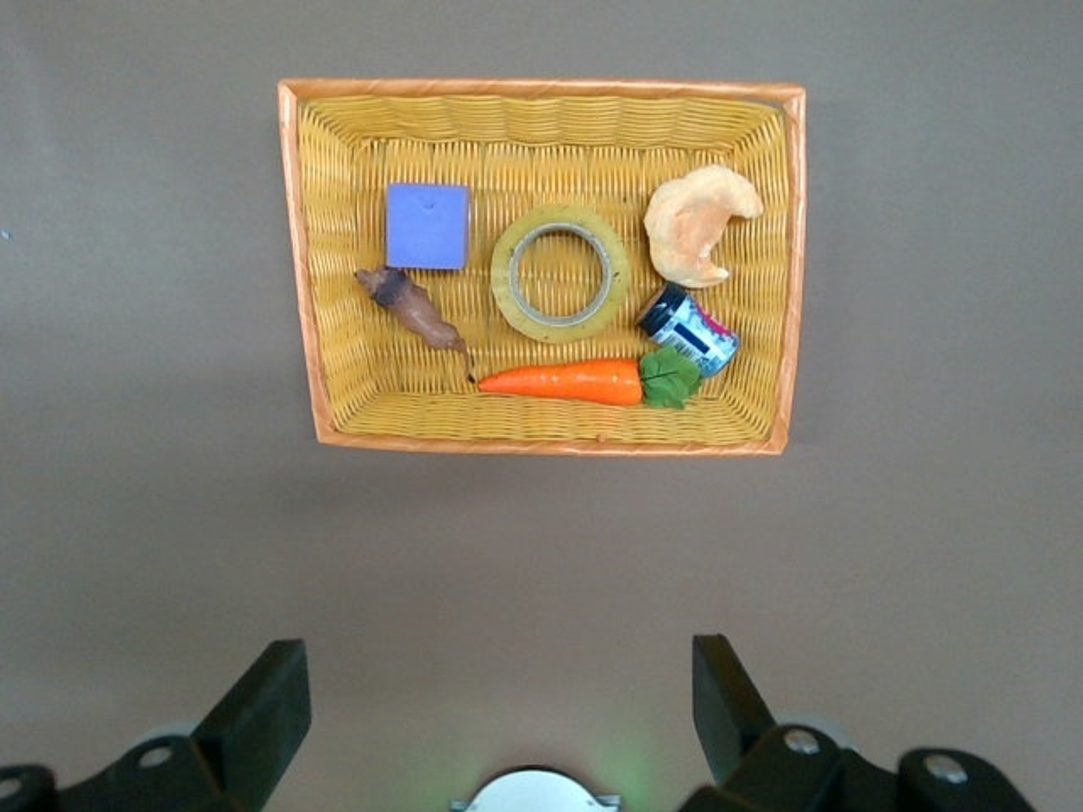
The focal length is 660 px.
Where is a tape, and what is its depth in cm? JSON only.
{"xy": [508, 278], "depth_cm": 52.3}
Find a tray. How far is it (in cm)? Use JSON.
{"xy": [544, 88], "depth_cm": 47.8}
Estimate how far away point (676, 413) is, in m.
0.561
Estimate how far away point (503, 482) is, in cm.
60.8
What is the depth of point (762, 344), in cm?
53.4
